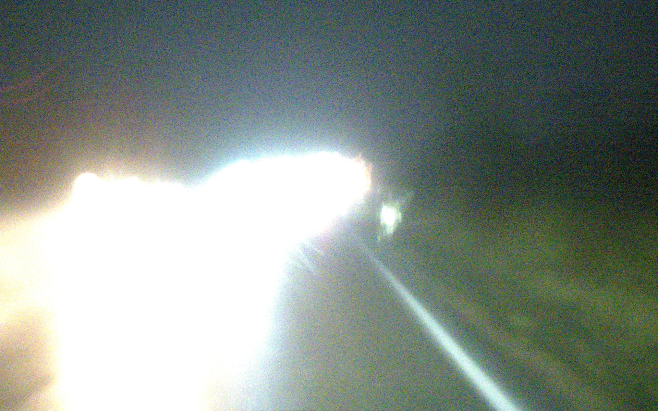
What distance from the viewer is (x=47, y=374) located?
9323mm

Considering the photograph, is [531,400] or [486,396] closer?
[531,400]

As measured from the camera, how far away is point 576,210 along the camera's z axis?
24.4 m

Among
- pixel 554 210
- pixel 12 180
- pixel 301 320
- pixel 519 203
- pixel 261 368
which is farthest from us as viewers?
pixel 12 180

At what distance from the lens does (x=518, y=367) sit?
1040 cm

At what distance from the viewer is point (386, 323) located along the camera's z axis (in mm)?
13154

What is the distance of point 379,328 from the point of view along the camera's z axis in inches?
490

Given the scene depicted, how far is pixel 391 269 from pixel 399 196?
1395 centimetres

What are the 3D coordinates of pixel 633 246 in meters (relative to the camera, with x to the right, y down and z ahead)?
(4.91, 0.71, 18.82)

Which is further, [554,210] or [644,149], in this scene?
[554,210]

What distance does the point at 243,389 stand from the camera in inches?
345

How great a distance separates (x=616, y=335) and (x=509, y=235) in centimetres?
1959

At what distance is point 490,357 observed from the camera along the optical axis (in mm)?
10591

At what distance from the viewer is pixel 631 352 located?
12.2 metres

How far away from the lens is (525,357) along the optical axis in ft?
34.9

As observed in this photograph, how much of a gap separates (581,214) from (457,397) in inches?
647

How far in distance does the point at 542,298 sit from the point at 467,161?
21.9 m

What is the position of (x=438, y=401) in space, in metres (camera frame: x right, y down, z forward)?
(0.79, 1.42, 8.36)

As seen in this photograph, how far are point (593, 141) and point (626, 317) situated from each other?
9.53 meters

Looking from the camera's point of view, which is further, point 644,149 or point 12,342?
point 644,149

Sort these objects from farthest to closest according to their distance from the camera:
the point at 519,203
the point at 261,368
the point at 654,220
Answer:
1. the point at 519,203
2. the point at 654,220
3. the point at 261,368

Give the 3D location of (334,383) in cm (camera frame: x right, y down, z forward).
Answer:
(6, 137, 891)

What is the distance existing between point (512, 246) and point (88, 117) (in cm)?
2578
